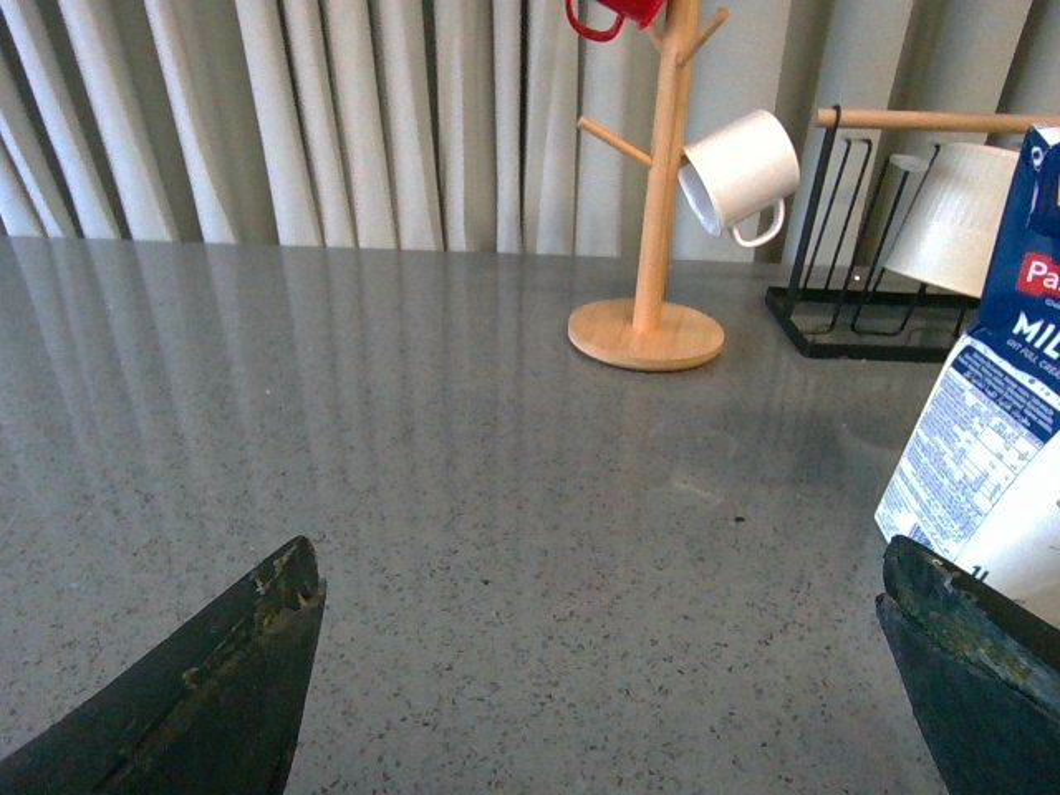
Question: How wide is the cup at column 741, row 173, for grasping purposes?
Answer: ~8.0 centimeters

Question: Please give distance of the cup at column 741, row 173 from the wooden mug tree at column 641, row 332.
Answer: ~13.5 centimeters

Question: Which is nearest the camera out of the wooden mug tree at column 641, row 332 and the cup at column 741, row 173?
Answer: the cup

